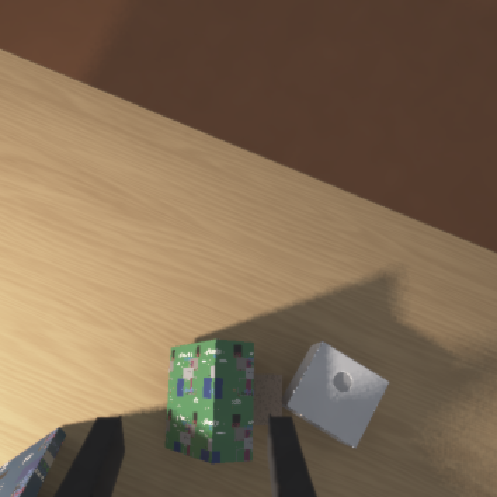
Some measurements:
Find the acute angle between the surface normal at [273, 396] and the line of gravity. Approximately 0°.
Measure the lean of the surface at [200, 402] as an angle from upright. Approximately 26°.
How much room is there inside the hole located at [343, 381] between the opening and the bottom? Approximately 0.3 inches.
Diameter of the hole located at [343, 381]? Approximately 0.9 inches.
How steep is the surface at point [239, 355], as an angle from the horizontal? Approximately 26°.
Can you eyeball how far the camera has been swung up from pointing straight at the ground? Approximately 19°.
